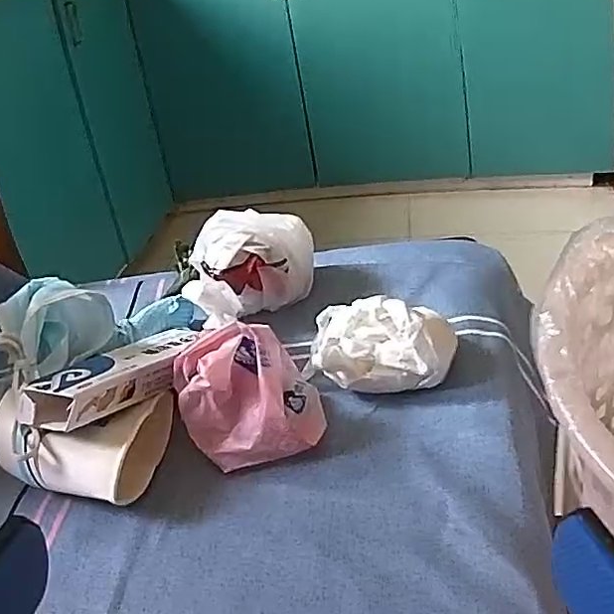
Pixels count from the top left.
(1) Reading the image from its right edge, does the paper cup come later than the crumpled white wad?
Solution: Yes
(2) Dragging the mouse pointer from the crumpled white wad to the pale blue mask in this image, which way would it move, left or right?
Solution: Left
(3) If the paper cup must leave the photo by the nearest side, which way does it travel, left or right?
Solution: Left
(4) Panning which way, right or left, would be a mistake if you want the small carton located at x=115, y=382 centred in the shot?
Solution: Right
